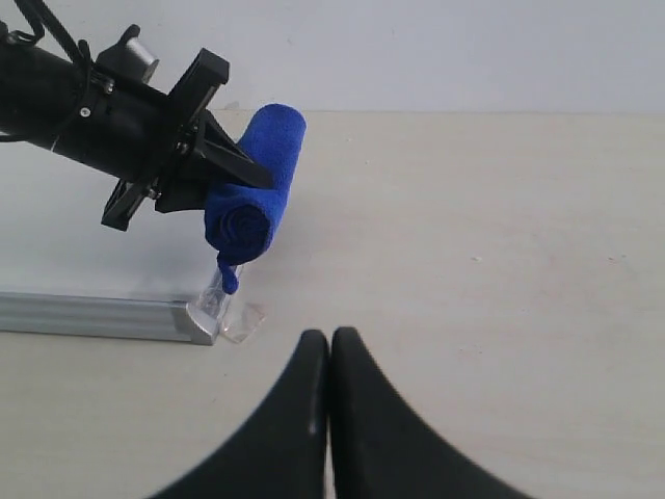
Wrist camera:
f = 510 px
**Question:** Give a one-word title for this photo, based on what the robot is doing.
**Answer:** Gripping

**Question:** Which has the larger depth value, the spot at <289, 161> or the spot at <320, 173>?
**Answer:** the spot at <320, 173>

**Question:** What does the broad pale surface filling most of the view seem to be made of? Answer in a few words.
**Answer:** Light wood or wood-look laminate

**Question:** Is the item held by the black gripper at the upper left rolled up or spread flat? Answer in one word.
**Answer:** Rolled

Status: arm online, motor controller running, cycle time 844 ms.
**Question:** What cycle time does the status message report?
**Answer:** The status message reports a cycle time of 844 ms.

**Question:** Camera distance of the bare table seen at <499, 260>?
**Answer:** about 42.7 cm

